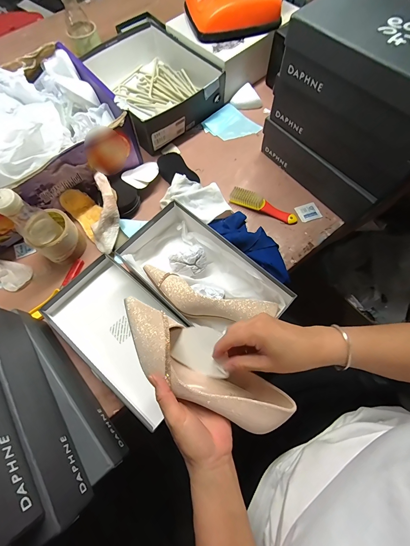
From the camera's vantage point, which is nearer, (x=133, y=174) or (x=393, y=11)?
(x=393, y=11)

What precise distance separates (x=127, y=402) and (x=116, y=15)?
4.154 ft

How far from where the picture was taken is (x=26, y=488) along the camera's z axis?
0.271 meters

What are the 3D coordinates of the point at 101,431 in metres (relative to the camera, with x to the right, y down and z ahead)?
(-0.156, 0.239, 0.403)

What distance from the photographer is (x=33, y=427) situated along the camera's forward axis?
0.322m

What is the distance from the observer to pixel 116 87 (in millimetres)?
768

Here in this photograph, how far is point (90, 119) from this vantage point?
0.566 metres

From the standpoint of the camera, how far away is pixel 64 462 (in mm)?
339

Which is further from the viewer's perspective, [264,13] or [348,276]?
[348,276]

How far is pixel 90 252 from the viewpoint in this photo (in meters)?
0.584

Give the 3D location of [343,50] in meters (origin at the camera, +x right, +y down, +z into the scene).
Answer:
(0.199, -0.320, 0.385)

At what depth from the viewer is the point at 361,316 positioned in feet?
2.629

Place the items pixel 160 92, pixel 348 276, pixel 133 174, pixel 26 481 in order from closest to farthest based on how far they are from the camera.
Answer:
pixel 26 481 → pixel 133 174 → pixel 160 92 → pixel 348 276

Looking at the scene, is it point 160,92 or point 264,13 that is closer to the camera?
point 264,13

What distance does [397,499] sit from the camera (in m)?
0.211

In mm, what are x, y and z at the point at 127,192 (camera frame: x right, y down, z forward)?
(-173, -181, 603)

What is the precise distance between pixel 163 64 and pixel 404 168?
2.327ft

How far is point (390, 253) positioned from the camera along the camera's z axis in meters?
0.931

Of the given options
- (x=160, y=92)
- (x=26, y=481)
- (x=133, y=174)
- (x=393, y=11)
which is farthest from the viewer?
(x=160, y=92)

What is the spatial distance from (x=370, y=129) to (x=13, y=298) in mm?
728

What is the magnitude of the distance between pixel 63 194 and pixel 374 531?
683 mm

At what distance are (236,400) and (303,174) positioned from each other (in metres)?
0.511

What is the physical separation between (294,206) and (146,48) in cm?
65.5
